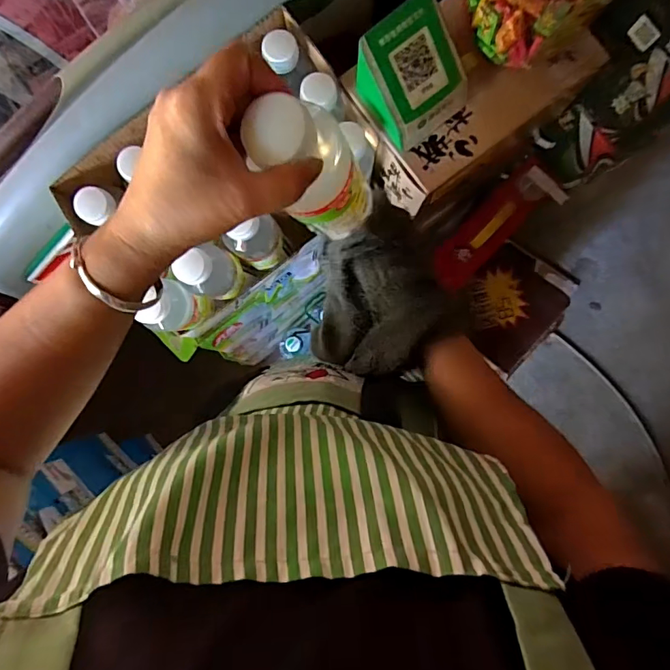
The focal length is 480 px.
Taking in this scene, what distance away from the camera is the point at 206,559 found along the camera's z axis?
20.1 centimetres

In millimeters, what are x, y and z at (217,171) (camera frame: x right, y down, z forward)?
(-62, -86, 249)

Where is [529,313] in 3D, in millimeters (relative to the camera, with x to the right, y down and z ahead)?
(435, -48, 1084)

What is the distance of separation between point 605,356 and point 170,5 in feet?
4.248

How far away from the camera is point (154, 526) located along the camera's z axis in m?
0.198

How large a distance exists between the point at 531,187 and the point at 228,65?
72.4 centimetres

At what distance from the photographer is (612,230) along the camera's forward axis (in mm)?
1453

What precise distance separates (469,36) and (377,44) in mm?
133

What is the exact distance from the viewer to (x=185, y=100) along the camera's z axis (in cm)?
24.4

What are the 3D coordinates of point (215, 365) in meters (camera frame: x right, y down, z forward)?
(-0.309, 0.079, 1.206)

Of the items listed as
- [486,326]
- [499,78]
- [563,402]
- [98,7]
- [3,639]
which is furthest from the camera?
[563,402]

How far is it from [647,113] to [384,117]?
1.194 ft

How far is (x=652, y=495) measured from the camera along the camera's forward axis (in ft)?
4.200

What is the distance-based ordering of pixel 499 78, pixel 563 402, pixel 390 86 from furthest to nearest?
pixel 563 402
pixel 499 78
pixel 390 86

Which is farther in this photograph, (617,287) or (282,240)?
(617,287)

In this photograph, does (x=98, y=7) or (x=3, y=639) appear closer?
(x=3, y=639)

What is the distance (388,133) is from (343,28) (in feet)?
0.666

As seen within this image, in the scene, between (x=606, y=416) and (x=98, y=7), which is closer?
(x=98, y=7)

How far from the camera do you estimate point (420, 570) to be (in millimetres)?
198

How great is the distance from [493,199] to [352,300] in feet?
1.680

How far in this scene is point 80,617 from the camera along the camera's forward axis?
170 millimetres

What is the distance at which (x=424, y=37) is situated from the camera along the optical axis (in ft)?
1.664

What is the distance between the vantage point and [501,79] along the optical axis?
22.43 inches
